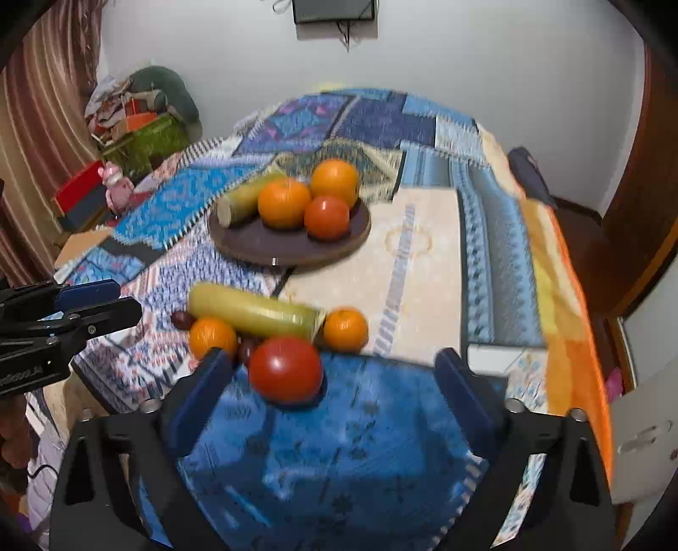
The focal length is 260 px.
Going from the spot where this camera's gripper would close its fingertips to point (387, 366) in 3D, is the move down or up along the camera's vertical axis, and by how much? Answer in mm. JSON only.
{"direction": "down", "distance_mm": 26}

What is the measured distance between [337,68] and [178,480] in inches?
60.51

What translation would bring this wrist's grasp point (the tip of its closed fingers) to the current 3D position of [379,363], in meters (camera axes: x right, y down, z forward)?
(0.035, 0.024, 0.056)

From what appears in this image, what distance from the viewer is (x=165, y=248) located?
285 millimetres

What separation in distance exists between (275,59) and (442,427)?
5.281 feet

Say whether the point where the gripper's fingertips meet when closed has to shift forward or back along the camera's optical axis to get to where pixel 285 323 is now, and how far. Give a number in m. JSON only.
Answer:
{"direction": "forward", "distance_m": 0.054}

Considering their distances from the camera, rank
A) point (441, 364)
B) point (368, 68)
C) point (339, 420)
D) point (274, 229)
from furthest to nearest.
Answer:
point (368, 68)
point (274, 229)
point (339, 420)
point (441, 364)

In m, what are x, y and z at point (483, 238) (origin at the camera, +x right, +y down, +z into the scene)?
(0.170, -0.048, 0.255)

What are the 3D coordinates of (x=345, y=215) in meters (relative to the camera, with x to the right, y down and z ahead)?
(0.014, -0.068, 0.264)

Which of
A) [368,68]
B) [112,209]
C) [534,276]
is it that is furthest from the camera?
[368,68]

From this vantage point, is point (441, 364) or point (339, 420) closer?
point (441, 364)

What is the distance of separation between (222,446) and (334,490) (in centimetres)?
7.4

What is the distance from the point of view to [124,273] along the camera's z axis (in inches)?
9.51

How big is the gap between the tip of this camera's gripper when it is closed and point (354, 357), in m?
0.066

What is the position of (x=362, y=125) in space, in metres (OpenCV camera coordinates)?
(0.067, -0.333, 0.488)

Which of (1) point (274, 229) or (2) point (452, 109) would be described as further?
(2) point (452, 109)

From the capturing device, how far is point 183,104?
1133 mm

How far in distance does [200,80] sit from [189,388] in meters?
1.787

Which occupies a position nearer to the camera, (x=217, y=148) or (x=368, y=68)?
(x=217, y=148)

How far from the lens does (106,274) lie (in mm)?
249

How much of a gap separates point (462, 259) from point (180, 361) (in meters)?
0.277

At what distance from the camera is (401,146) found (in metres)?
0.441

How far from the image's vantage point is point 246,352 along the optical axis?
18.0cm

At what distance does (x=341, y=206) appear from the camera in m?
0.264

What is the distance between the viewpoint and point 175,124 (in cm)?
121.6

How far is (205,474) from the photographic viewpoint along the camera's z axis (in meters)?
0.113

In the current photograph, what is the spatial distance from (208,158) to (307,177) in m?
0.307
